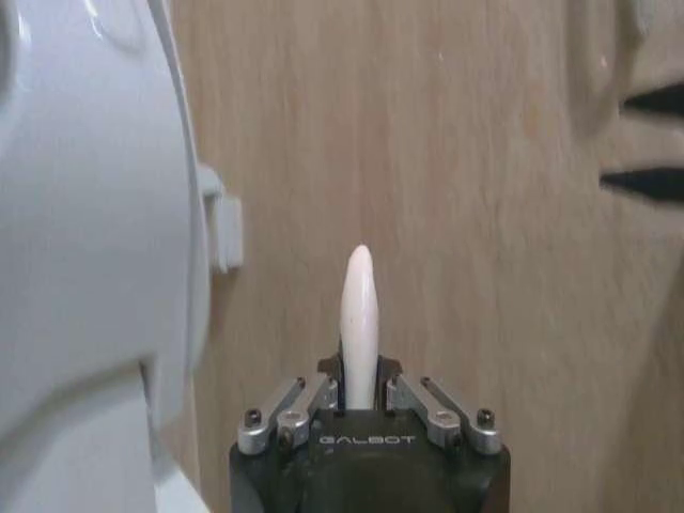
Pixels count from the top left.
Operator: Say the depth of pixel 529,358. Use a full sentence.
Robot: Looking through the camera, pixel 529,358 is about 38.9 cm away.
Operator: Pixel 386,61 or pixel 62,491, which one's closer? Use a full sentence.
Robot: For pixel 62,491 versus pixel 386,61, closer to the camera is pixel 62,491.
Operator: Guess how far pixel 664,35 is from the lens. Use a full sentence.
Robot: The scene depth at pixel 664,35 is 33.2 cm.
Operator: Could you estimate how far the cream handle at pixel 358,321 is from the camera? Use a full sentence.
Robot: From where the picture was taken, the cream handle at pixel 358,321 is about 19.1 cm away.
